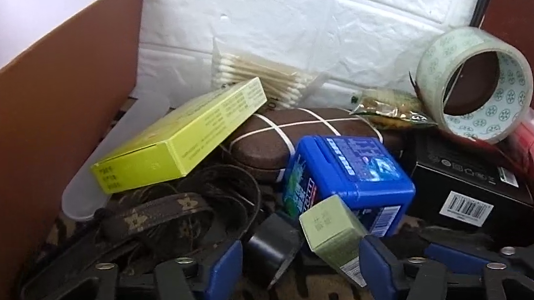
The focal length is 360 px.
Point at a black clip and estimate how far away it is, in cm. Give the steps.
Position in the image: (272, 247)
Opposite edges: (252, 234), (289, 267)
Size in the image = √((289 - 252)² + (267 - 234)²) = 50 px
Real size ≈ 2.4 cm
Distance = focal length · real size / size in the image = 360 · 2.4 / 50 = 17.3 cm
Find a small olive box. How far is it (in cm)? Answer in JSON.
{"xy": [333, 233], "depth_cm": 16.3}
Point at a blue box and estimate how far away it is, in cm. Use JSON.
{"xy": [348, 182], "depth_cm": 18.7}
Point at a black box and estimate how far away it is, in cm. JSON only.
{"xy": [467, 182], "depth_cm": 23.5}
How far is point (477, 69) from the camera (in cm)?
28.7
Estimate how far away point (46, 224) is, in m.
0.161
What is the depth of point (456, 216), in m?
0.246
